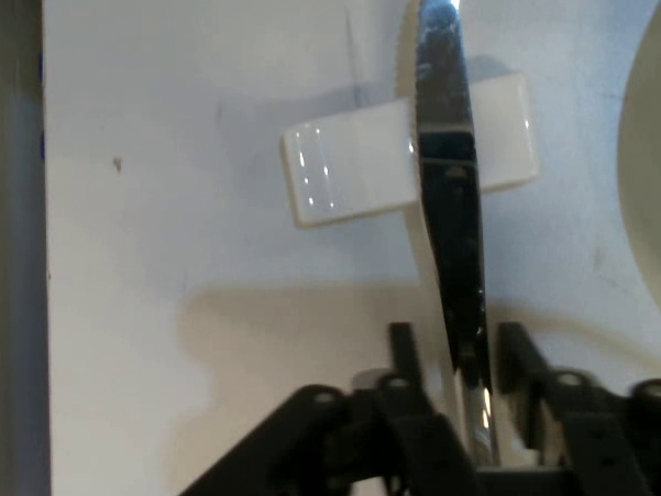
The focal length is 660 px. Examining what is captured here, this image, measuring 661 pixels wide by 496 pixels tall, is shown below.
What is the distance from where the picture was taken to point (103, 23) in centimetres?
22.1

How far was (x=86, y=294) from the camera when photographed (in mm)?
226

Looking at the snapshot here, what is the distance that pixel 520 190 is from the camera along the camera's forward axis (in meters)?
0.202

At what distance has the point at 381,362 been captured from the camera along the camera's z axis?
8.33 inches

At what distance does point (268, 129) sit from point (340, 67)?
0.030m

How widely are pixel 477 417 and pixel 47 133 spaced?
0.166 metres

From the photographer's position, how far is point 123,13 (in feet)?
0.722

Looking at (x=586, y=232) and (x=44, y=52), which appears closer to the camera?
(x=586, y=232)

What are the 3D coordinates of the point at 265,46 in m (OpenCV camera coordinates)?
(-0.021, -0.064, 0.213)

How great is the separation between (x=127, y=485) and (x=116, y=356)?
1.71 inches

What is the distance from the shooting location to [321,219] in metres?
0.204

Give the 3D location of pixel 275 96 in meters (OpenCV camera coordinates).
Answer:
(-0.018, -0.049, 0.213)

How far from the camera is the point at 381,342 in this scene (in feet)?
0.693

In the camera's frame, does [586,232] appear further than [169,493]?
No

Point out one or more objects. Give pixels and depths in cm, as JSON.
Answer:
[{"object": "knife", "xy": [451, 200], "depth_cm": 19.1}]

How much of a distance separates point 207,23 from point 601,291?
0.487ft

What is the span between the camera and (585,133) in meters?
0.198
